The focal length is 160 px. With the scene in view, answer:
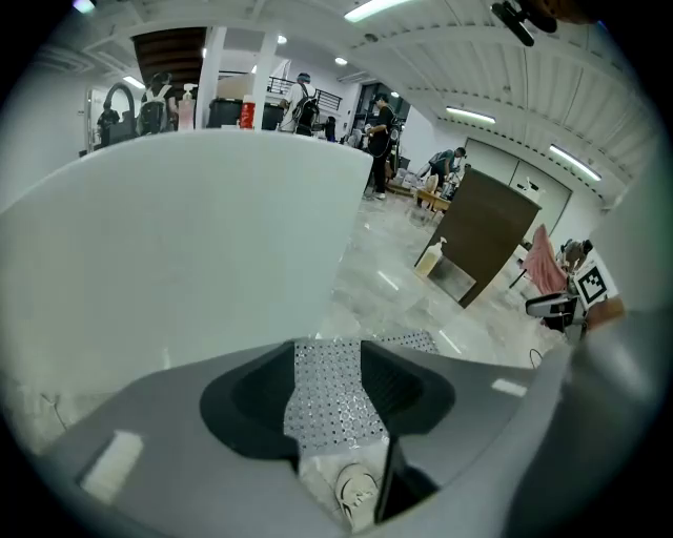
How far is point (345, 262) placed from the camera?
3.155ft

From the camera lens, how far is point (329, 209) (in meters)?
0.241

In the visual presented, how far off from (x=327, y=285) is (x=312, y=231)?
173 mm

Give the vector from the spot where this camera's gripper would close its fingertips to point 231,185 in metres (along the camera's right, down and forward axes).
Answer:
(-0.116, -0.141, 0.034)

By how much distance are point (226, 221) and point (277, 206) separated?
0.212 feet

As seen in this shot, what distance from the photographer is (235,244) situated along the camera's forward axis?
0.186 m

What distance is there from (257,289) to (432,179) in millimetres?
2706

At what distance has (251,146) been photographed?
131 millimetres

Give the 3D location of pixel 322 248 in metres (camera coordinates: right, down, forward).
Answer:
(-0.018, -0.032, 0.287)

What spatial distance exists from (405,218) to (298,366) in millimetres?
2325

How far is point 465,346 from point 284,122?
2.959 m

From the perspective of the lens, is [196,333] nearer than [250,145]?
No

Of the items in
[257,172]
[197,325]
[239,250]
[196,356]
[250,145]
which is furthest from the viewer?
[196,356]

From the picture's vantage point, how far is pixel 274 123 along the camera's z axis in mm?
2106

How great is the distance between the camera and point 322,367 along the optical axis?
46.7cm

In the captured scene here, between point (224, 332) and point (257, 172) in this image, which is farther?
point (224, 332)

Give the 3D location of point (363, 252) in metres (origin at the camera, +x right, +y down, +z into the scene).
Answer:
(0.221, -0.094, 1.100)

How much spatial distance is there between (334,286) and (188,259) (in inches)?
26.11

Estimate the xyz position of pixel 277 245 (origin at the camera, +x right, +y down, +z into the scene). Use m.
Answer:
(-0.081, -0.031, 0.226)

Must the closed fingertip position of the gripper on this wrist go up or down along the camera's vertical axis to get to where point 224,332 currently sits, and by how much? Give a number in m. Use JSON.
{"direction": "down", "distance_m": 0.081}

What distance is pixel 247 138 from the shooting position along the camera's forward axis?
12.4cm

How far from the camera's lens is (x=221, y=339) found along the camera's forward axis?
0.908 feet

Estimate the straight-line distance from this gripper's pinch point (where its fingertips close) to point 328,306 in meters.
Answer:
0.581

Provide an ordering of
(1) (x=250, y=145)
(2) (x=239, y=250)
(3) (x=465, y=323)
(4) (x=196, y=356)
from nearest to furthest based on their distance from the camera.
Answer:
(1) (x=250, y=145) → (2) (x=239, y=250) → (4) (x=196, y=356) → (3) (x=465, y=323)

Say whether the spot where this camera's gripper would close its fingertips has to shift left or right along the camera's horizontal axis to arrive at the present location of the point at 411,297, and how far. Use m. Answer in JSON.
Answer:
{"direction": "right", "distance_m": 0.444}

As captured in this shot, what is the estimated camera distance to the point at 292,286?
0.304m

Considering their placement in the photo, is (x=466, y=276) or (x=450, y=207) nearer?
(x=450, y=207)
